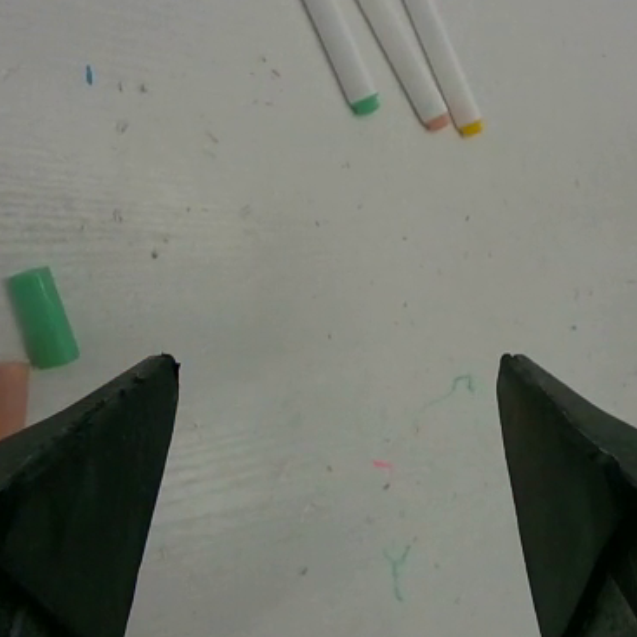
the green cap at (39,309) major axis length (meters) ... 0.03
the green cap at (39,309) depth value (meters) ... 0.20
